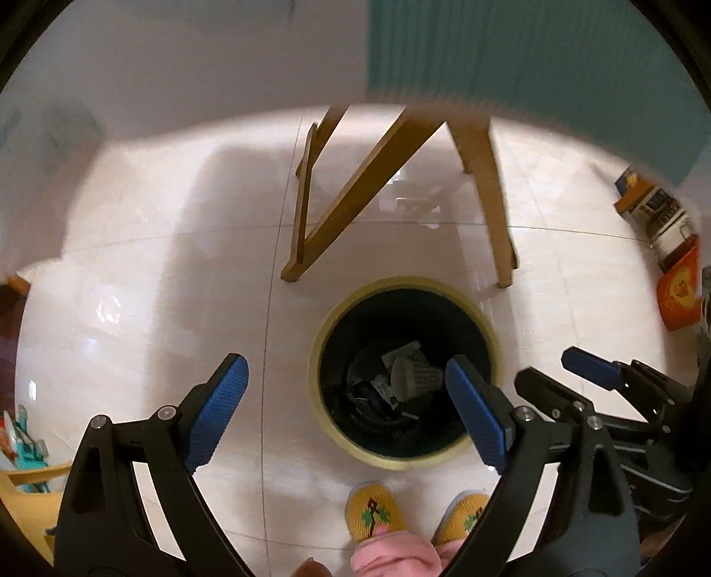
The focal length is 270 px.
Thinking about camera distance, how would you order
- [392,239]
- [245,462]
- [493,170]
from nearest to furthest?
[493,170] < [245,462] < [392,239]

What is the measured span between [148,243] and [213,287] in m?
0.34

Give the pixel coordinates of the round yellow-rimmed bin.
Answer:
(356,448)

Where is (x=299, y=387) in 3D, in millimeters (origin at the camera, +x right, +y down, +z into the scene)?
(-114, 237, 564)

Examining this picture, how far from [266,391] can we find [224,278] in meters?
0.31

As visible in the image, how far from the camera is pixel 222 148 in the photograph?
2.773 ft

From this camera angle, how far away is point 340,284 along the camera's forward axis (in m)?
0.65

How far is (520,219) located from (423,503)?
829 millimetres

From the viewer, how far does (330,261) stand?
671mm

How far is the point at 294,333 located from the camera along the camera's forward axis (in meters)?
0.61

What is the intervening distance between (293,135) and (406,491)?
1111mm

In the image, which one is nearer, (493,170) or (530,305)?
(493,170)

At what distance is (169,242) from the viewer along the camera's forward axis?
709 mm

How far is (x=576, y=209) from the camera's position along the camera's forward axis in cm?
75.3

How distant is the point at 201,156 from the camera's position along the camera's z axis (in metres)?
0.84

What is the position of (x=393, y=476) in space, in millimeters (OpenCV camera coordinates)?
(94, 431, 481)

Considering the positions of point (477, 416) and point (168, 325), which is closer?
point (477, 416)

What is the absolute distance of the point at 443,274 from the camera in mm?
657
